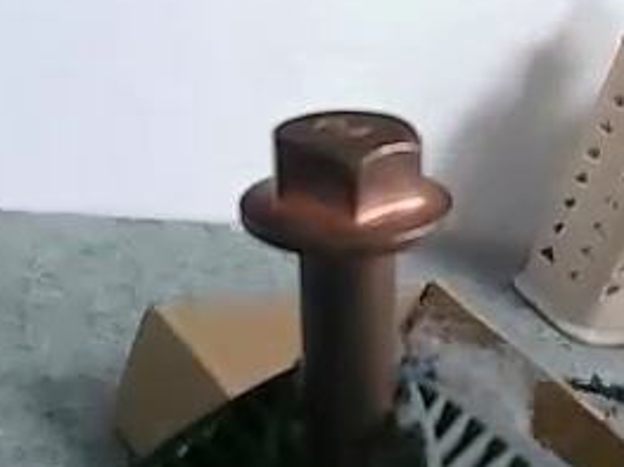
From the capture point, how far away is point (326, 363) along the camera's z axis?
0.356 ft

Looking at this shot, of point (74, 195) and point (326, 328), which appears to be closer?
point (326, 328)

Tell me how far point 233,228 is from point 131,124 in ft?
0.276

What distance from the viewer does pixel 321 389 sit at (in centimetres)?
11.1

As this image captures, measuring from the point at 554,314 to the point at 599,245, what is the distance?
0.162 feet

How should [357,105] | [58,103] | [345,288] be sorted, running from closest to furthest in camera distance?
[345,288]
[58,103]
[357,105]

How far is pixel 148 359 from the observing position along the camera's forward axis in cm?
35.9

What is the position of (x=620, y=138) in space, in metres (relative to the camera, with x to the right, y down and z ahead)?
(0.177, -0.054, 0.602)

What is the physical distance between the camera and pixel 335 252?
3.99 inches

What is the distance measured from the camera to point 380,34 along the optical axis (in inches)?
22.04

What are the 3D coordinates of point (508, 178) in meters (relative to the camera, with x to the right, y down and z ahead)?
(0.125, -0.035, 0.670)

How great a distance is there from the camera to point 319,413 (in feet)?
0.368

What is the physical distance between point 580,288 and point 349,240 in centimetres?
54.1

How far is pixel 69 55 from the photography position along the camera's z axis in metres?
0.476

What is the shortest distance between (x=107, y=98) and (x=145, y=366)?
0.578 feet

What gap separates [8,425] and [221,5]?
0.228 m

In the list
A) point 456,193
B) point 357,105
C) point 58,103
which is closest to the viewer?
point 58,103

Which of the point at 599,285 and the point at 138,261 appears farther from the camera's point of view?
the point at 599,285

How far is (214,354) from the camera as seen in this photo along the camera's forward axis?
0.388 metres

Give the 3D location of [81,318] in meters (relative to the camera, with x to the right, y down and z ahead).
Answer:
(-0.092, 0.034, 0.434)

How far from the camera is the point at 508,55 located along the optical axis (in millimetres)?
617

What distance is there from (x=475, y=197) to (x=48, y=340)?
0.326m
